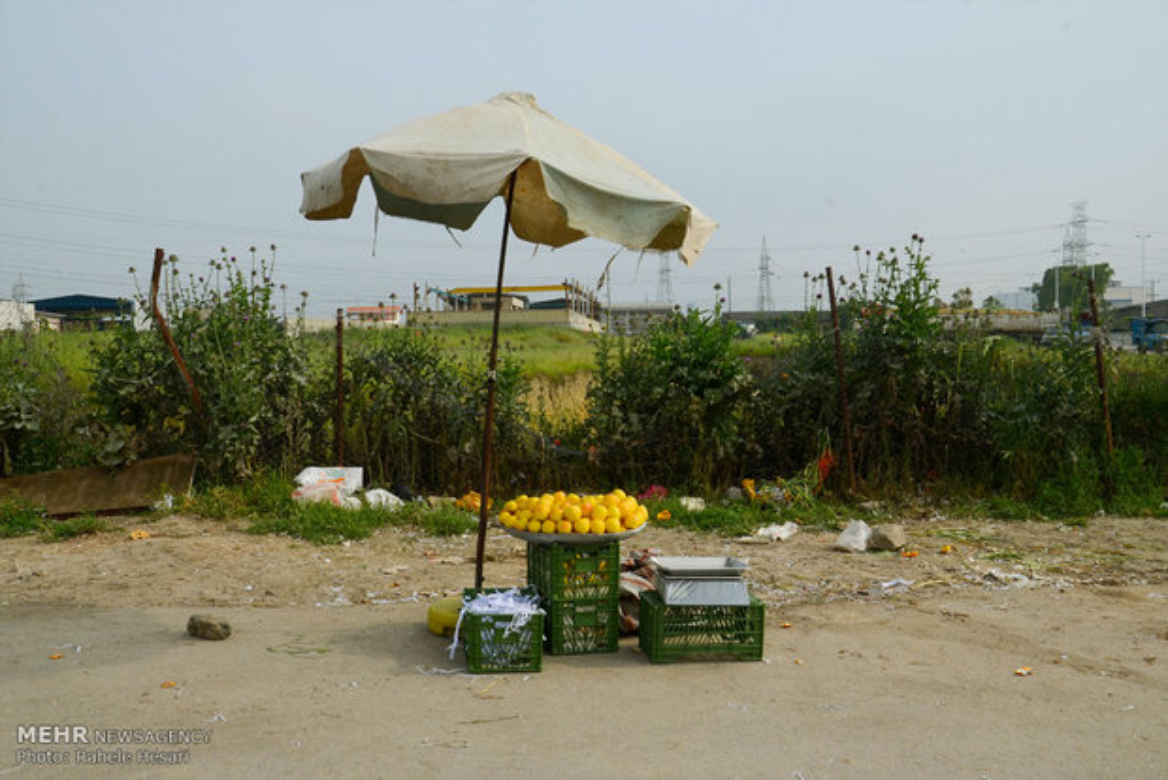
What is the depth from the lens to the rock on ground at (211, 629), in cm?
469.1
